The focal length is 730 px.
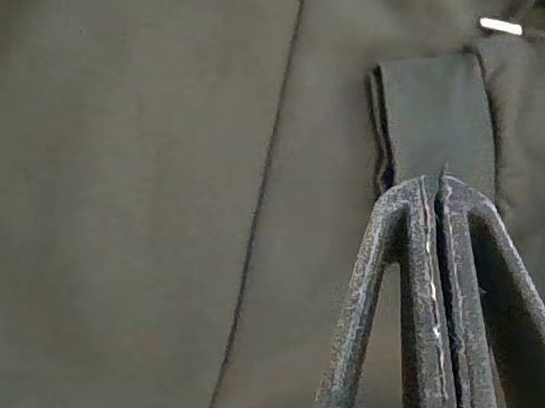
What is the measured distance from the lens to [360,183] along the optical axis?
0.312 meters

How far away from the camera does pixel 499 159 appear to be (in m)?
0.342

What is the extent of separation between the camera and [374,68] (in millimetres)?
309

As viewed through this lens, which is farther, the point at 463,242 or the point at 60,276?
the point at 60,276

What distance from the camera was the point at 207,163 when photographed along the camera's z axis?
28.7 centimetres

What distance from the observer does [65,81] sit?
0.909 feet

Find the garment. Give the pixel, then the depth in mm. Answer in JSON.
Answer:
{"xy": [97, 151], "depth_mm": 279}

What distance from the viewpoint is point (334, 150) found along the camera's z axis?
1.005 ft

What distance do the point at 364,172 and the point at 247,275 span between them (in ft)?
0.219

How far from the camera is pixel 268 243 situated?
0.298 metres

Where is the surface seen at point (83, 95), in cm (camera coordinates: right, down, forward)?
(-6.8, -3.9, 27.8)

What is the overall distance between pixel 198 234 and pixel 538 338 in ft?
0.680

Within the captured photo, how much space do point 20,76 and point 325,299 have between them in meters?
0.146

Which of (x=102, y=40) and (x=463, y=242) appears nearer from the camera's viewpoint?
(x=463, y=242)

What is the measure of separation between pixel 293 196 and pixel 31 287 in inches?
4.12

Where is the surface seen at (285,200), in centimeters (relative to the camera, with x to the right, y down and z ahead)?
(0.6, -0.1, 30.0)

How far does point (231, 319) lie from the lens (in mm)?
292
